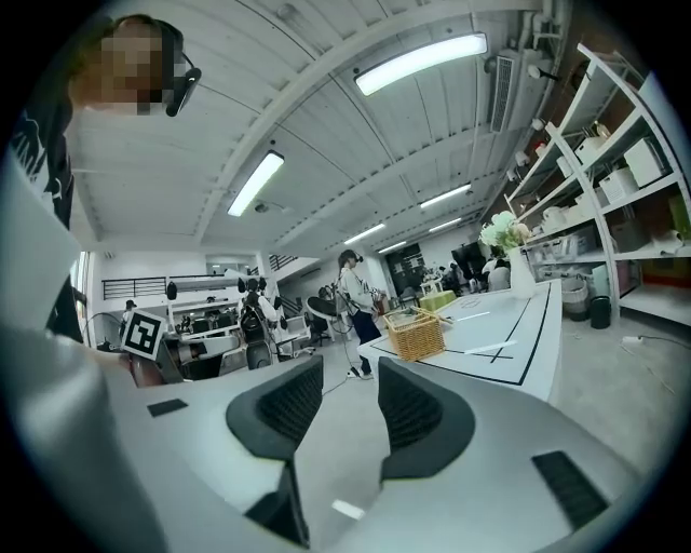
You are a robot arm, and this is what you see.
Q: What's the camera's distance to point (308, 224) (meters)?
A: 3.541m
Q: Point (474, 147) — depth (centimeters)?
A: 193.1cm
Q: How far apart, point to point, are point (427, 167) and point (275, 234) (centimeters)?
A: 370.7cm
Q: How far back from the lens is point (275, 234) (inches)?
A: 149.7in
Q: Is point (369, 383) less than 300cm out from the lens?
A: yes
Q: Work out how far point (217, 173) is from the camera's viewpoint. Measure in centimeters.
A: 157.7cm
